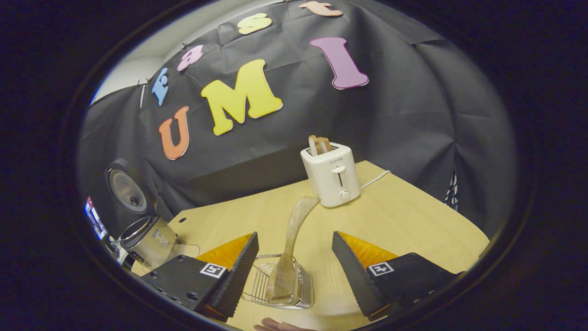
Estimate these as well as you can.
What's farther from the viewpoint: the point at [270, 134] or the point at [321, 281]?
[1] the point at [321, 281] [2] the point at [270, 134]
2
Checking: how far is the point at [397, 173] from my camera right now?
[1] 118.6 centimeters [2] 54.4 centimeters [3] 24.9 centimeters
2
In the actual world, the point at [247, 146] is how far from the point at [321, 281]?
[1] 128.5 centimeters [2] 275.9 centimeters [3] 27.9 centimeters [4] 59.9 centimeters
4
What's the camera depth reading for the point at [247, 146]?
[1] 37.3 centimeters [2] 101.1 centimeters [3] 166.4 centimeters [4] 61.4 centimeters
4
At what distance from the camera does the point at [288, 165] appear?
[1] 13.8 centimeters [2] 29.5 centimeters [3] 62.9 centimeters
3
